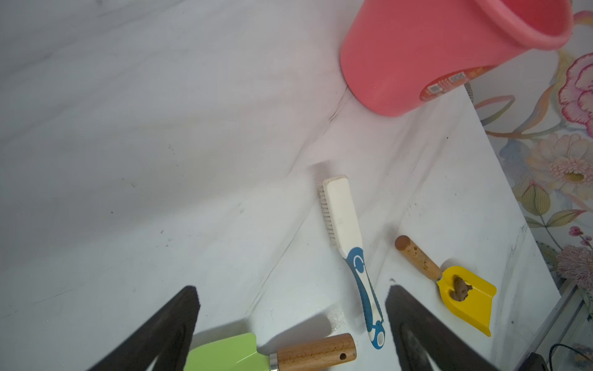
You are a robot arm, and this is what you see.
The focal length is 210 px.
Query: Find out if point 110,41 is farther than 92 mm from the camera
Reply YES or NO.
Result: YES
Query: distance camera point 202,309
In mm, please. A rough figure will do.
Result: About 205 mm.
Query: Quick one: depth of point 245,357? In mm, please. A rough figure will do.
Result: 204 mm, roughly.
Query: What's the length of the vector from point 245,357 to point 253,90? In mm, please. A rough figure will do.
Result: That's roughly 282 mm.
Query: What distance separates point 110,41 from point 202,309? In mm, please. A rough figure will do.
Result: My estimate is 284 mm.
